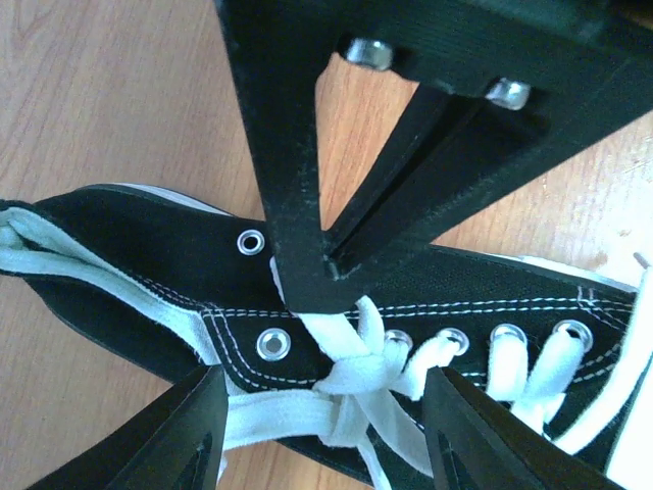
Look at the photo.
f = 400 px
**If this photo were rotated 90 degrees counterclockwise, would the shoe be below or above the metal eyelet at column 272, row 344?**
below

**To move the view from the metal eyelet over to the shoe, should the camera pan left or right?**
left

